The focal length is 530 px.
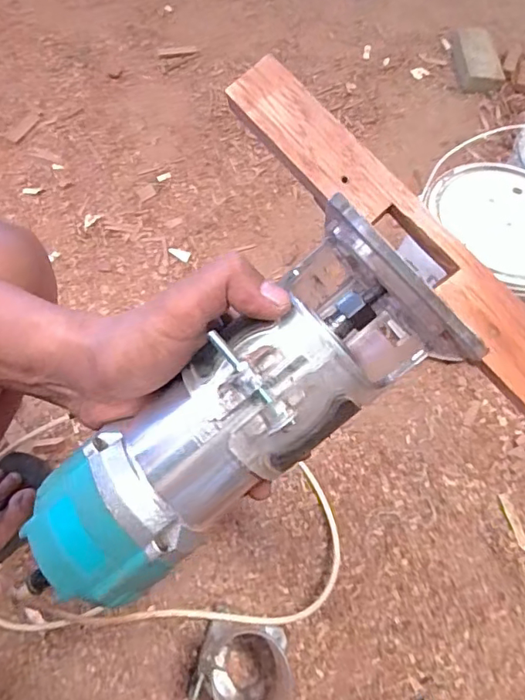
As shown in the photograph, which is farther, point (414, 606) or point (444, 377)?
point (444, 377)

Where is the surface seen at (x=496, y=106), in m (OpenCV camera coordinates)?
(0.449, -0.482, 1.027)

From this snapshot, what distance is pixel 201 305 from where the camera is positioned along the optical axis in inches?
8.76

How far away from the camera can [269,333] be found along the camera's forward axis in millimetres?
235

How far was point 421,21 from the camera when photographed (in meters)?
1.189

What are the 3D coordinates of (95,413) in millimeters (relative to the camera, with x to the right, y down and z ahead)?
(-85, 30, 262)

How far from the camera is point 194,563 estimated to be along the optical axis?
0.633m

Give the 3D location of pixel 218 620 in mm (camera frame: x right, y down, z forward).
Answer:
(-52, 280, 600)

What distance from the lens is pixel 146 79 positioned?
39.00 inches

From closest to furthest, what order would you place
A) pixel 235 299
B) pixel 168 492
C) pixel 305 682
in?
pixel 235 299, pixel 168 492, pixel 305 682

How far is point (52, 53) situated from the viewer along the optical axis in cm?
99.3

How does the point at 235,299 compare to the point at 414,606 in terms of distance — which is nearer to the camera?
the point at 235,299

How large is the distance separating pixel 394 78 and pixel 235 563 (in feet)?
3.126

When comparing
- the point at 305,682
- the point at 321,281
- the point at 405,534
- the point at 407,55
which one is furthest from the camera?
the point at 407,55

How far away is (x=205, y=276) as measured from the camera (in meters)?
0.222

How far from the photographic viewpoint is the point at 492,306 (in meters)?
0.248

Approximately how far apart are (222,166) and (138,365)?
29.24 inches

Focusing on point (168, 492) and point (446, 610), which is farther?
point (446, 610)

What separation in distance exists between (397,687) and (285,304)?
1.759ft

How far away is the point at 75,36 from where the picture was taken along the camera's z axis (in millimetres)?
1024

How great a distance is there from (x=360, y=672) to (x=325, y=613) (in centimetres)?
6.0

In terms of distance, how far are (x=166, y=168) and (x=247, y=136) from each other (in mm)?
167

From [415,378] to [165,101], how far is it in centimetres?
68.2
